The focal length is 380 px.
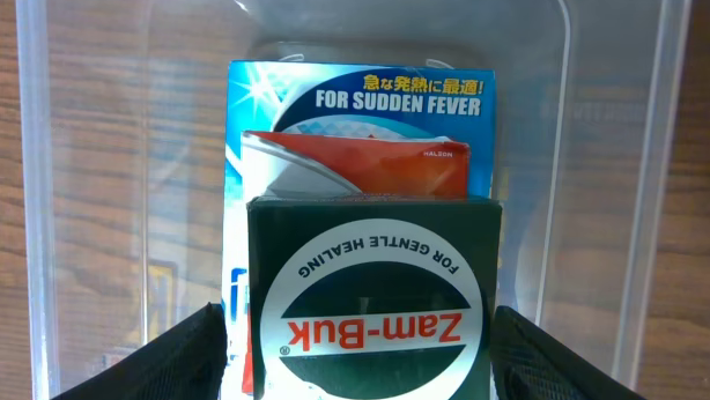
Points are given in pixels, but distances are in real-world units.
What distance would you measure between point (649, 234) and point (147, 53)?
0.25 meters

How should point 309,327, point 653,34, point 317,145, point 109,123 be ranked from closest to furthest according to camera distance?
point 309,327
point 317,145
point 653,34
point 109,123

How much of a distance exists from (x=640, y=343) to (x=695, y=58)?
0.426 feet

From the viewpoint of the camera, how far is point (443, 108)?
0.14 meters

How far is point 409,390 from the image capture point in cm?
9.3

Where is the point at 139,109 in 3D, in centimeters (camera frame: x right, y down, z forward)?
(-10.5, -4.4, 18.1)

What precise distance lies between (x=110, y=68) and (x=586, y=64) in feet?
0.72

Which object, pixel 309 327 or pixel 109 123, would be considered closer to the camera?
pixel 309 327

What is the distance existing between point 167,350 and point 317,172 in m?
0.07

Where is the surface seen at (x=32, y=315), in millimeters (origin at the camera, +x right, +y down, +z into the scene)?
(-172, 61, 200)

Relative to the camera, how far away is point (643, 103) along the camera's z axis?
0.530ft

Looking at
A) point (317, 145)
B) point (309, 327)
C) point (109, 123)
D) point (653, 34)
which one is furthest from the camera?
point (109, 123)

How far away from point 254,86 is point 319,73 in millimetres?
25

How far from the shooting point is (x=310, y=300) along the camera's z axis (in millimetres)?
89

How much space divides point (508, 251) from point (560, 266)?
0.03 meters

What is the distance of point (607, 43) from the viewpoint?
160mm

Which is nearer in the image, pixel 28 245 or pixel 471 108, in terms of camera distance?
pixel 471 108

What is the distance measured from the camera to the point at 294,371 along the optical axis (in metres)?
0.09

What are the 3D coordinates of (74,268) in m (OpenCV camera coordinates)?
(-0.146, 0.036, 0.195)

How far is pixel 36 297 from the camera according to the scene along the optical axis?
199mm

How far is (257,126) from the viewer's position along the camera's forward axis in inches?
5.63

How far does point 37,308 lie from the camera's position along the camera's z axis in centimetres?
19.9
